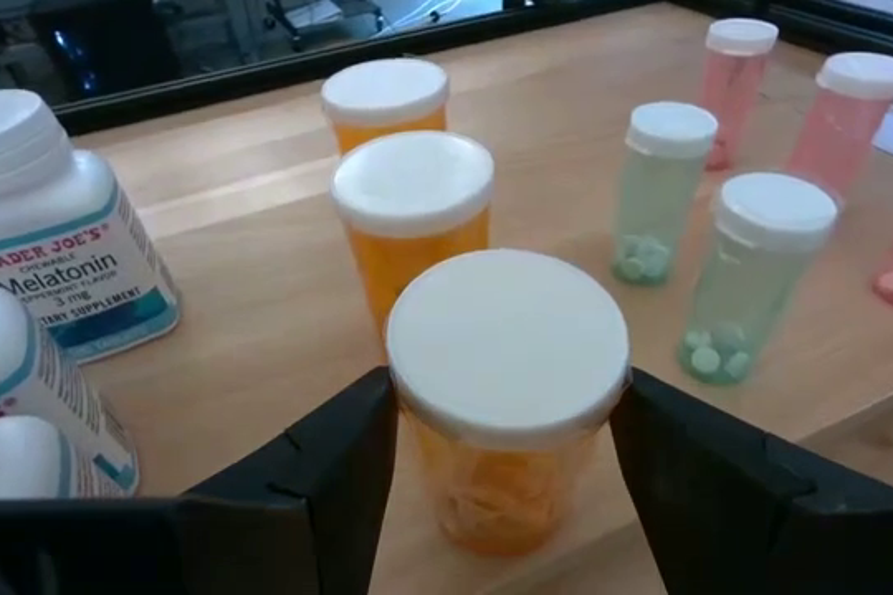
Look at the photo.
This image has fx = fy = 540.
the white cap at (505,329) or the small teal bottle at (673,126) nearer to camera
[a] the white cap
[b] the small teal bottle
[a]

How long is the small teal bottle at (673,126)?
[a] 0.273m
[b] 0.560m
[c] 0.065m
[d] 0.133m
[c]

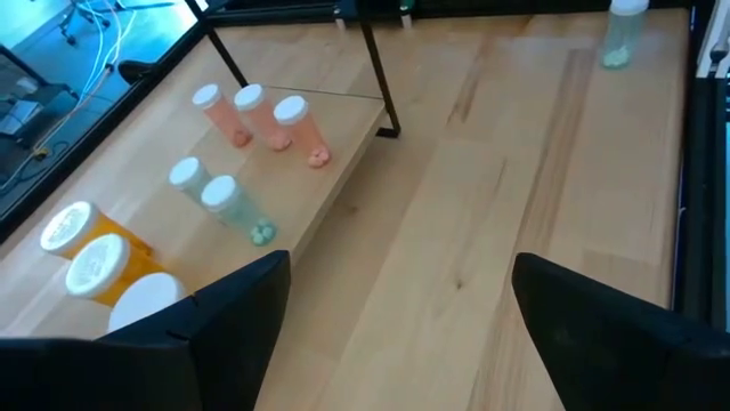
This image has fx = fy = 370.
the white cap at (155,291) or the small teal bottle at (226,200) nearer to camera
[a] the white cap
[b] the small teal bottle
[a]

